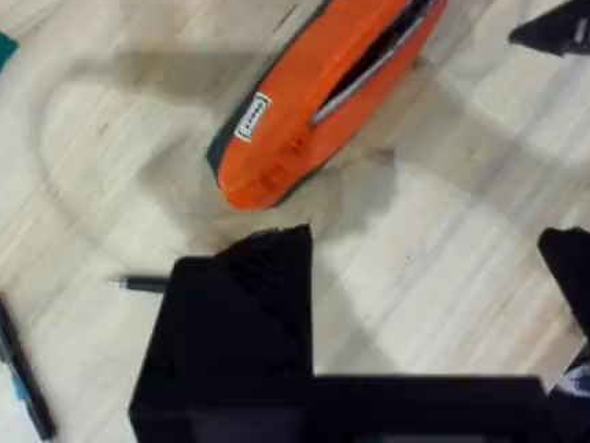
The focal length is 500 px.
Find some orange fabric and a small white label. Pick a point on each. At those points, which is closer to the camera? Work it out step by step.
Orange fabric: pixel (266, 162), depth ≈ 34.4 cm
Small white label: pixel (260, 102), depth ≈ 37.9 cm
Comparison: 34.4 < 37.9
Answer: orange fabric
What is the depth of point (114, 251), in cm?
41.4
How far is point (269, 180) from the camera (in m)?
0.350
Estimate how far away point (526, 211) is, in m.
0.495
